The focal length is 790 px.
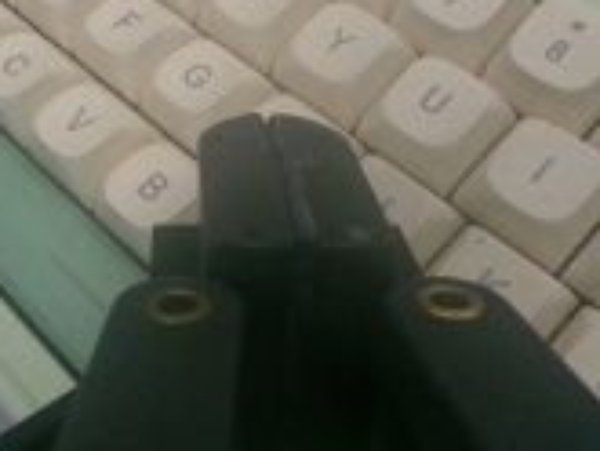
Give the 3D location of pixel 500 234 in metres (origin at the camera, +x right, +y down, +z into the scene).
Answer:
(0.028, 0.001, 0.116)

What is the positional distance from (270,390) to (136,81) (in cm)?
7.0

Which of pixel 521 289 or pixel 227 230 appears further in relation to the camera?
pixel 521 289

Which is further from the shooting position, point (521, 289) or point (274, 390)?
point (521, 289)

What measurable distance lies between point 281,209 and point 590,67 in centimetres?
5.9

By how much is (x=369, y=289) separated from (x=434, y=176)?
0.045 metres

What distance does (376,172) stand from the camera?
0.119 metres

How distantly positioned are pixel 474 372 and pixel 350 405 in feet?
0.066

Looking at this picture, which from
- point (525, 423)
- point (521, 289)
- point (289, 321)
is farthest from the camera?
point (521, 289)

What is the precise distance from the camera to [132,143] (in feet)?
0.410

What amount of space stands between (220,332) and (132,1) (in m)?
0.088

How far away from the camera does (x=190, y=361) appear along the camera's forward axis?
65mm

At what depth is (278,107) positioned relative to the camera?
0.412 feet

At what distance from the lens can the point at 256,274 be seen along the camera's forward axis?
0.259 ft

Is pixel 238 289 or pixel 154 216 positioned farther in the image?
pixel 154 216

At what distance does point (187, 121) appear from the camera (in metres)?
0.127

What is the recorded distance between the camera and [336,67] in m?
0.127

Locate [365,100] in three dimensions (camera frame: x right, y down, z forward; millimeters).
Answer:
(10, -20, 125)

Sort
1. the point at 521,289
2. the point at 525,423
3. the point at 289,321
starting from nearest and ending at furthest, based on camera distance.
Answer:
the point at 525,423 → the point at 289,321 → the point at 521,289

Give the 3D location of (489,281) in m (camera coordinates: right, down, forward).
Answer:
(0.025, 0.007, 0.109)

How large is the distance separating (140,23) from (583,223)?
0.257 feet

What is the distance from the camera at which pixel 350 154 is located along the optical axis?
0.319ft

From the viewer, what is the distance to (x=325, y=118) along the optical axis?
0.421 ft
